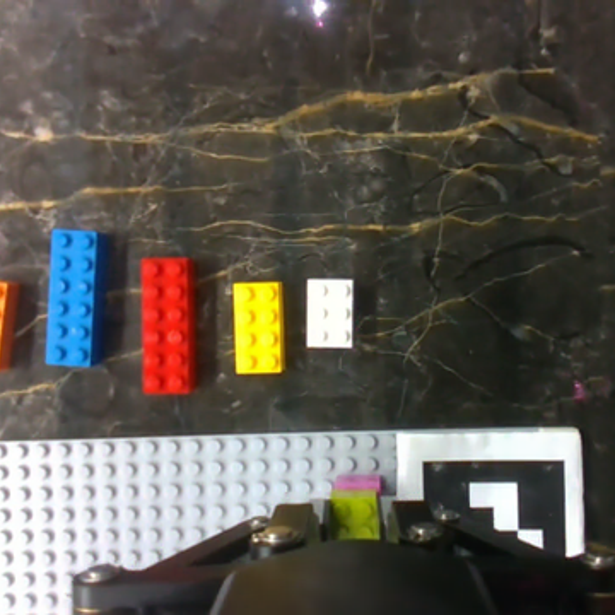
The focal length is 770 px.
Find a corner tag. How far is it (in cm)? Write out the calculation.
Position in the image: (499, 487)
Edges: (398, 492), (581, 492)
Size in the image = 581 - 398 = 183 px
True size ≈ 6.5 cm
Depth = focal length · true size / size in the image = 770 · 6.5 / 183 = 27.3 cm
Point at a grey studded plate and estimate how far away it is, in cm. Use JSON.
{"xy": [70, 503], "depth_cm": 28.3}
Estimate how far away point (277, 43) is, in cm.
27.5
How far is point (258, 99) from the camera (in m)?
0.28
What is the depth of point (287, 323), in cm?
27.7
